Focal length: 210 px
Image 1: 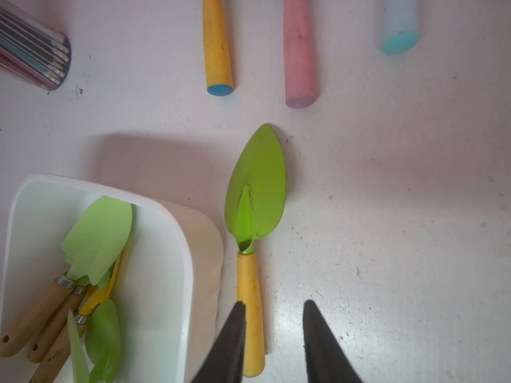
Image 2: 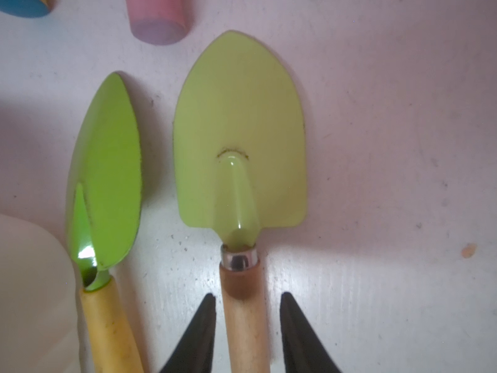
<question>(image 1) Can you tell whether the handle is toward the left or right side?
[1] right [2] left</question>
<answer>2</answer>
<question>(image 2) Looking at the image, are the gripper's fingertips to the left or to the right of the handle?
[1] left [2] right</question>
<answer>2</answer>
